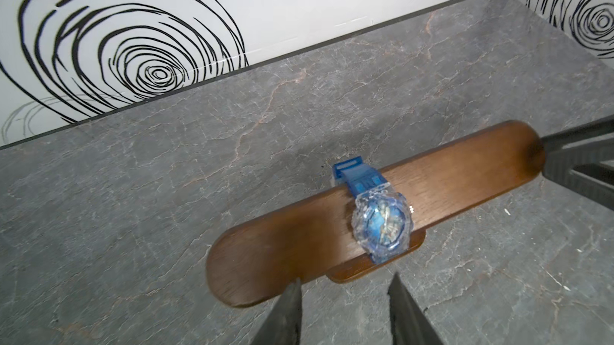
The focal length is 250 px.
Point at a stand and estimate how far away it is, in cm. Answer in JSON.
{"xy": [278, 255], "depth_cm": 15.7}
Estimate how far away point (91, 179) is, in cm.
35.3
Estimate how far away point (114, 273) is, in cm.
29.3
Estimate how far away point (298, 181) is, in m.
0.347
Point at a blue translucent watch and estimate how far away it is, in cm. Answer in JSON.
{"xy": [382, 226], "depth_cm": 15.1}
